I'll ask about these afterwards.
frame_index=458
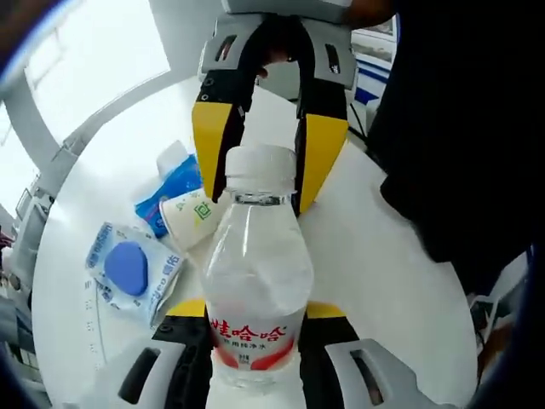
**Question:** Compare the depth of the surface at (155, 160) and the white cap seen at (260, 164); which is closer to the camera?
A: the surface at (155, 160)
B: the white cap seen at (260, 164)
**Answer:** B

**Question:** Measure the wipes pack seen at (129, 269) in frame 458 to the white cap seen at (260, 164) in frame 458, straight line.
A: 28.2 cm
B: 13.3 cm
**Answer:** A

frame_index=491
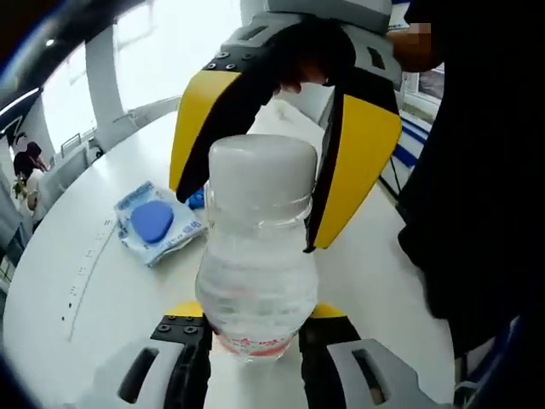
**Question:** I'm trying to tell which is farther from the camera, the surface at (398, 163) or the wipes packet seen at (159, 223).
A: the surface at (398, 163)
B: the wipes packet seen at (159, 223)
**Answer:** A

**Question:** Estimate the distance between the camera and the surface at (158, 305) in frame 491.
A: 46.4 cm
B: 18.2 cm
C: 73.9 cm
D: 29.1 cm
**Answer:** B

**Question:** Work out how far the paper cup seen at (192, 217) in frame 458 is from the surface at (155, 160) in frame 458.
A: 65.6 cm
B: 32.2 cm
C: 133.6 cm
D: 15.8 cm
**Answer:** B

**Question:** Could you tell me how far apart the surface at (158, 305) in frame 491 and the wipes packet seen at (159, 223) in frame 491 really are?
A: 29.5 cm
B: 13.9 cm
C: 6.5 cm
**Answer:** B

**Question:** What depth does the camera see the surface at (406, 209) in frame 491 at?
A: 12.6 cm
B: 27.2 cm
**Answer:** B

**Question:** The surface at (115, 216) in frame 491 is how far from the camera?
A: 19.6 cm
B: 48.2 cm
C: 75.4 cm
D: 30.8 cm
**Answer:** D

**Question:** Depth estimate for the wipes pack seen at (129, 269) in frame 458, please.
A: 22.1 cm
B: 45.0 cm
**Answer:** A

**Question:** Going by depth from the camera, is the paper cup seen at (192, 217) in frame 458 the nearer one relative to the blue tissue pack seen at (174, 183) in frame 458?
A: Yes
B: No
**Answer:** A

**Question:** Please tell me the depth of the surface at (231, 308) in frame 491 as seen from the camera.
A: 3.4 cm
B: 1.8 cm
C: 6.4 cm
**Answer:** C

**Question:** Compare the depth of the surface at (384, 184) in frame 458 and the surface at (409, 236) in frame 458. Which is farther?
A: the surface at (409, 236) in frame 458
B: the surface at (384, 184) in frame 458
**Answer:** B

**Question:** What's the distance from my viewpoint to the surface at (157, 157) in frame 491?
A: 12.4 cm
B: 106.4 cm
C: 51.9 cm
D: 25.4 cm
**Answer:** C

